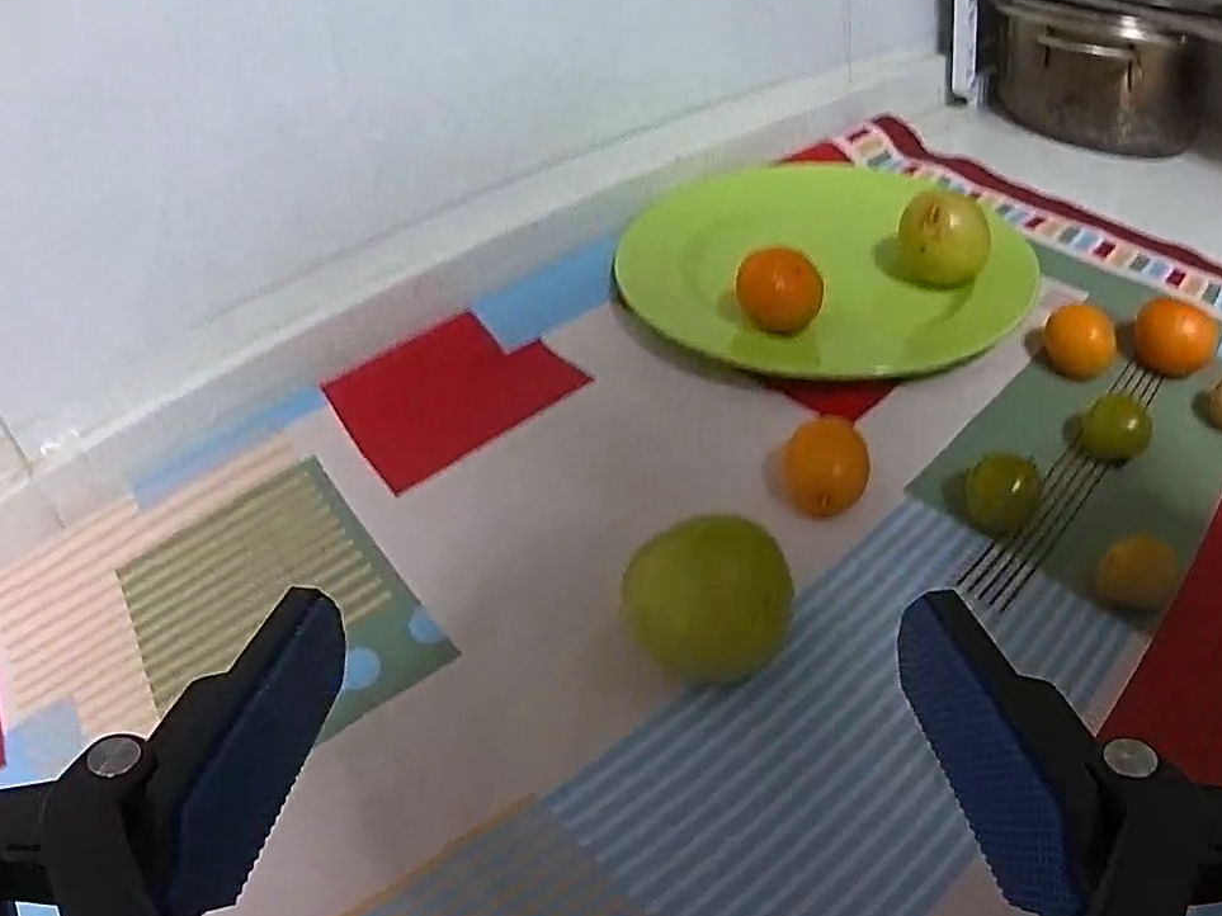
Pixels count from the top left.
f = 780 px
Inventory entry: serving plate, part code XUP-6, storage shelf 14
Input: The large green fruit near (707, 598) width?
Output: 1.9in.
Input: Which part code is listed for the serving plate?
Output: The part code listed for the serving plate is XUP-6.
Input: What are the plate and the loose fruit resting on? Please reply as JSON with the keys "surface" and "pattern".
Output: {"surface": "tablecloth or mat", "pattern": "multicoloured patchwork with stripes"}
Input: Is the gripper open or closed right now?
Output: It's open.
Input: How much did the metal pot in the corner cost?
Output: Can't tell from the photo.
